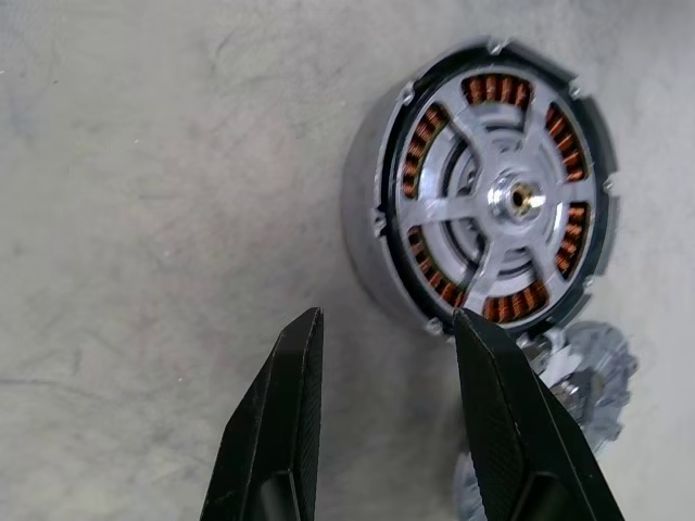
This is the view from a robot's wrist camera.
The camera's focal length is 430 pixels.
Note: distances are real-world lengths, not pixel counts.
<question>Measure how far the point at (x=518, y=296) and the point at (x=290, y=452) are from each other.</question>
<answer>Roughly 0.101 meters.</answer>
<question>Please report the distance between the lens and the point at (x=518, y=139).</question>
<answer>Its depth is about 0.136 meters.</answer>
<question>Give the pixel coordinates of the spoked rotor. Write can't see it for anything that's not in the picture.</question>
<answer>(x=510, y=212)</answer>
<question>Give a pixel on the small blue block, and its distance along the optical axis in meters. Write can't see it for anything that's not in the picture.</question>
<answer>can't see it</answer>
